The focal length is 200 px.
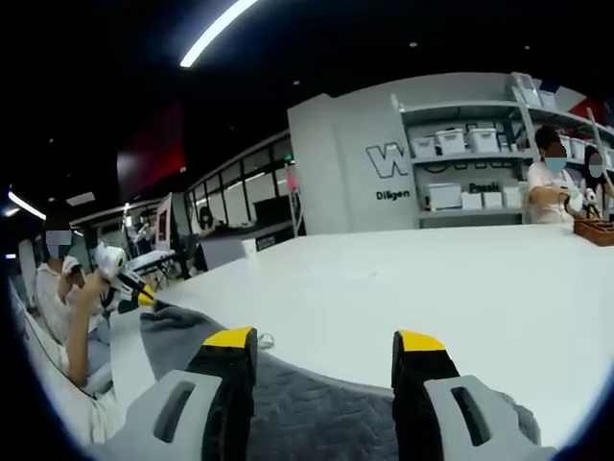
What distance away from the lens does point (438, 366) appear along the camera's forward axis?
6.2 cm

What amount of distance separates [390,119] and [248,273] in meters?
2.68

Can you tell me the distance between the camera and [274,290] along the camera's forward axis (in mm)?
517

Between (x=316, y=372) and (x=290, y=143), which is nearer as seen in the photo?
(x=316, y=372)

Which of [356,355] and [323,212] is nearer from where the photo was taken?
[356,355]

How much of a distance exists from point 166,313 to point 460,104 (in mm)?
2575

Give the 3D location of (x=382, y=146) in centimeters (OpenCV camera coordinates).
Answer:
(85.0, -127.1, 246.8)

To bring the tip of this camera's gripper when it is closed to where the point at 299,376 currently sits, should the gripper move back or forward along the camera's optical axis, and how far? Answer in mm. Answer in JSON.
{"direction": "forward", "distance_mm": 78}

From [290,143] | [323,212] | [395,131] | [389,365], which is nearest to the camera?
[389,365]

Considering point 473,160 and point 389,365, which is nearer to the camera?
point 389,365

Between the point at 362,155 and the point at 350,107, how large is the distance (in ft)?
2.60

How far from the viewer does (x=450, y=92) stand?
5.716 feet

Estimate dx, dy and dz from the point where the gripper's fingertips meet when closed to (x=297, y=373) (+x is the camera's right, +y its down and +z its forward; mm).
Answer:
(-38, 109, 84)

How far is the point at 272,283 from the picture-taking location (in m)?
0.57

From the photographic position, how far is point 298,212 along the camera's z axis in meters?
3.04

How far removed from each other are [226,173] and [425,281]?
5472 mm

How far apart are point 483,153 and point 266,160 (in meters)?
3.99

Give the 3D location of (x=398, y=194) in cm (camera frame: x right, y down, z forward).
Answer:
(105.0, -60.5, 252.2)

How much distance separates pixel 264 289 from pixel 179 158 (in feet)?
1.88

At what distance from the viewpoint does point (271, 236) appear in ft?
8.98

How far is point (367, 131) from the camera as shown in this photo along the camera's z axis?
2499 mm

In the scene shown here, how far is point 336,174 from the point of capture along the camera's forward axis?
2702mm

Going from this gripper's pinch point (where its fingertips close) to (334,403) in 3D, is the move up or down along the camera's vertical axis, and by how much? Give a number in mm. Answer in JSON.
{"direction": "down", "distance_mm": 112}

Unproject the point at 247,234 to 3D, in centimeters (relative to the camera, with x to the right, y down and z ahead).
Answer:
(-89.3, -6.3, 242.3)

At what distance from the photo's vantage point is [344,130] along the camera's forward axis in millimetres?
2642

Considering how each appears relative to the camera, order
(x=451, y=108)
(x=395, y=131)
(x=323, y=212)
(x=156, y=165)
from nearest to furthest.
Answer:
(x=156, y=165) < (x=451, y=108) < (x=395, y=131) < (x=323, y=212)

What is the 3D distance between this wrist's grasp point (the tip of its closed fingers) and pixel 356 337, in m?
0.18
